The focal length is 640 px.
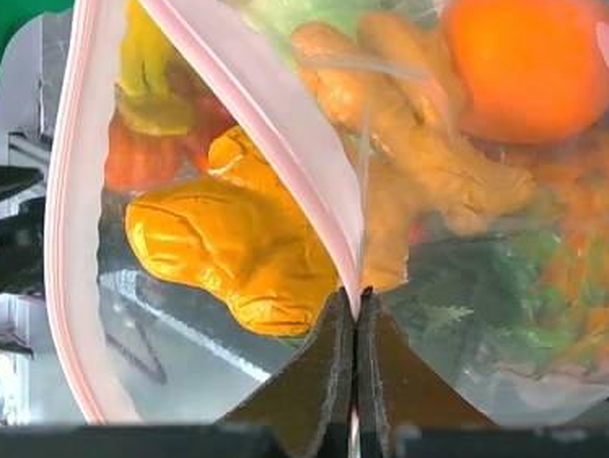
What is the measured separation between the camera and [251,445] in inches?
1.34

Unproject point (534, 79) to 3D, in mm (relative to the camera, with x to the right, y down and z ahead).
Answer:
(75, -48, 199)

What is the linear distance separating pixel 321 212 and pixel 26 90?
34.30 inches

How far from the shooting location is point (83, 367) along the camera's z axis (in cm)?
20.3

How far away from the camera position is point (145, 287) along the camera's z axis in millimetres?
211

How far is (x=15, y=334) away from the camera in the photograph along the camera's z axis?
0.96 meters

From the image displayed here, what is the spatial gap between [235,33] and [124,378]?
123mm

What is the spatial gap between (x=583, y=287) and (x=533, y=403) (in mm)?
45

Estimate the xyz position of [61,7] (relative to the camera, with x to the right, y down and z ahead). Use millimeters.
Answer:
(-145, -133, 394)

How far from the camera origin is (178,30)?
0.423 feet

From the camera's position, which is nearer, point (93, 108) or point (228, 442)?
point (228, 442)

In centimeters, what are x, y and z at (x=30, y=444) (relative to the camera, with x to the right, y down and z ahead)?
(-1.4, 1.1, 3.5)

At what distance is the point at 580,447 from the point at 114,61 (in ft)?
0.55

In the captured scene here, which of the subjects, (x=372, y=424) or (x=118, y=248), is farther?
(x=118, y=248)

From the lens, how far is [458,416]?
0.08m

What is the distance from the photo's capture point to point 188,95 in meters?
0.19

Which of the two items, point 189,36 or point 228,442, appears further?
point 189,36

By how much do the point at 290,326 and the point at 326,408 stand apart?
0.10 meters

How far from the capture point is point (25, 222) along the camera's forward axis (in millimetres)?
589

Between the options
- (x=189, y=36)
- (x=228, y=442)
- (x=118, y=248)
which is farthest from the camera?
(x=118, y=248)

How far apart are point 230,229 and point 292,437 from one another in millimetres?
121

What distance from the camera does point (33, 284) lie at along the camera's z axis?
1.868 feet

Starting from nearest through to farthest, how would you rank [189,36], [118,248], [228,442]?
[228,442], [189,36], [118,248]
